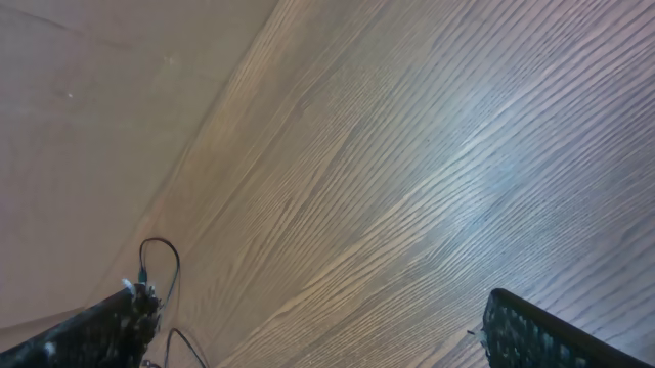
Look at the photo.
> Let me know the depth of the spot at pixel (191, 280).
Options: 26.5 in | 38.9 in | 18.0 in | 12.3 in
26.5 in
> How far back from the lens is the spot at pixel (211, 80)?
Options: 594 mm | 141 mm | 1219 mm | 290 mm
594 mm
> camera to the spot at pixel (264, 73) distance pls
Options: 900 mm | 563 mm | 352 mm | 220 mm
563 mm
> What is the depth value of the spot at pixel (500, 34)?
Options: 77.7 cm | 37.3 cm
37.3 cm
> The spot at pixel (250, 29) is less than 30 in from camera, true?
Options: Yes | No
Yes
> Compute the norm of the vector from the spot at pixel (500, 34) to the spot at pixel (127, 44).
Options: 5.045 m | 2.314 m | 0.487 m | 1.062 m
0.487 m
